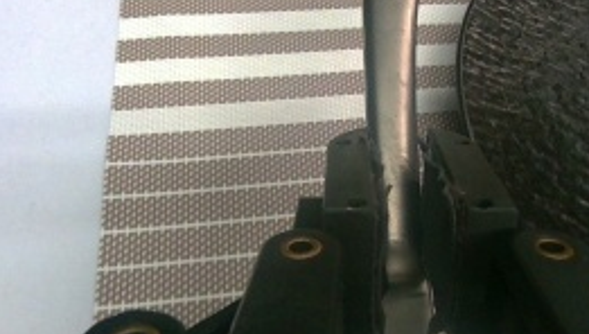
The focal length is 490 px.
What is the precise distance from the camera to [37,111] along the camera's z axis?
0.650 feet

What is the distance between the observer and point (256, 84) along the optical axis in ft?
0.66

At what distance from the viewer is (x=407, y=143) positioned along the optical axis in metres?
0.10

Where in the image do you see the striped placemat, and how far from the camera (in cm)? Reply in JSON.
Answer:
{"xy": [215, 68], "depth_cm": 20.5}

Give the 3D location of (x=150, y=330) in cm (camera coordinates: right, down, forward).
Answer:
(-1.8, 2.0, 6.4)

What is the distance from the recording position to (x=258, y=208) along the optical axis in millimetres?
179

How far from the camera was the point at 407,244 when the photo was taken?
3.47 inches

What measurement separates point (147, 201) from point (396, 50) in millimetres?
113

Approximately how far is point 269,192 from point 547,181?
100 mm

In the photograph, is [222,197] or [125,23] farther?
[125,23]

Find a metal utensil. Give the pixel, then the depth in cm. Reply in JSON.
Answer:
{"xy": [393, 32], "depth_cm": 10.8}

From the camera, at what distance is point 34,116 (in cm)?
19.7

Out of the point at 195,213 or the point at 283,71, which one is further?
the point at 283,71

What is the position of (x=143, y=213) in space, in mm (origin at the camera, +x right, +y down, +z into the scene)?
(-52, 16, 180)

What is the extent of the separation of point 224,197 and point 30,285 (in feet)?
0.22

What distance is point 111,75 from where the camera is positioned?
8.06 inches

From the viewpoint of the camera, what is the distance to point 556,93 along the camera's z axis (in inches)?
7.21

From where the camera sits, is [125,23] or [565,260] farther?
[125,23]

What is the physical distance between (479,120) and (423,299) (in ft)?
0.33
